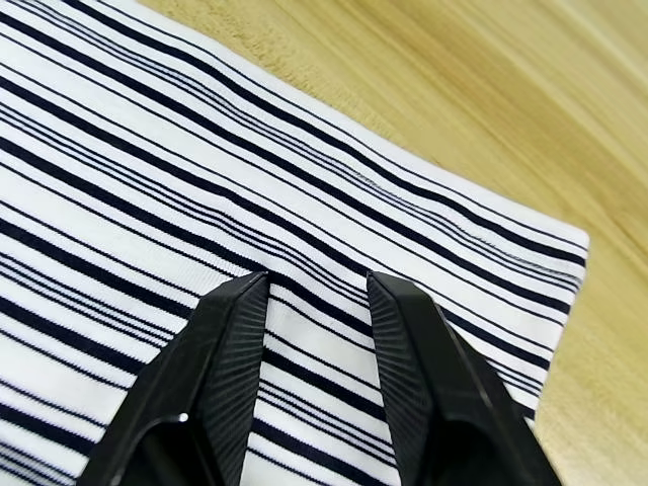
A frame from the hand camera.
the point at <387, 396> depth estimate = 7.8 centimetres.
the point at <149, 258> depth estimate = 9.9 centimetres.
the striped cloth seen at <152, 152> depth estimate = 10.9 centimetres.
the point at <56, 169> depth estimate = 10.1 centimetres.
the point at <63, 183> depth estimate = 10.0 centimetres.
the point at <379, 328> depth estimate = 8.8 centimetres.
